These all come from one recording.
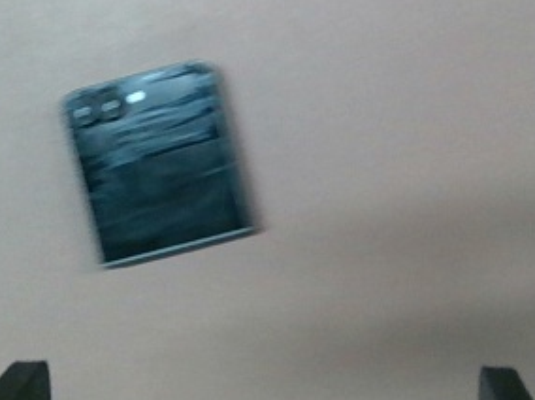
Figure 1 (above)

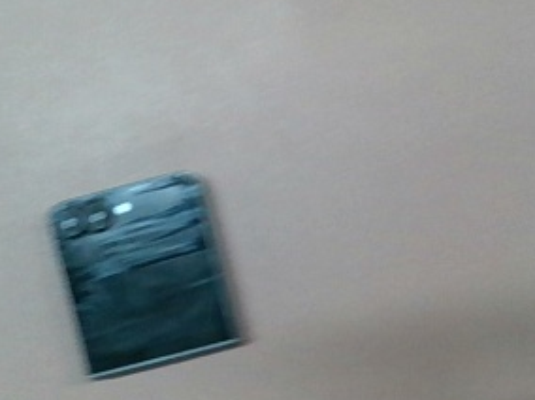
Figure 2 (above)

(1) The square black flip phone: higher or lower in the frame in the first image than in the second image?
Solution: higher
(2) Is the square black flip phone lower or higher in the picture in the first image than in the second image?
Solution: higher
